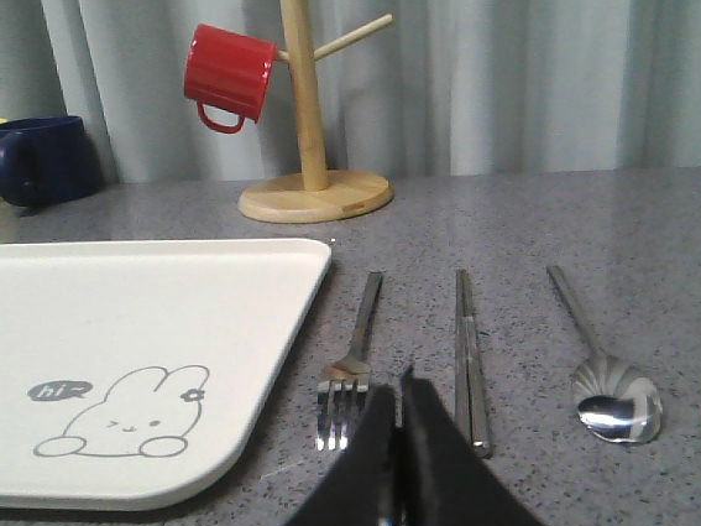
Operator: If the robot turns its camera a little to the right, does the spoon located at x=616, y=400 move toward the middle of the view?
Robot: yes
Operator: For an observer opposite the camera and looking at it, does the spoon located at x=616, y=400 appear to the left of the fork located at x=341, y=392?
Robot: yes
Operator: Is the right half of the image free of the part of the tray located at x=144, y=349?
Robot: yes
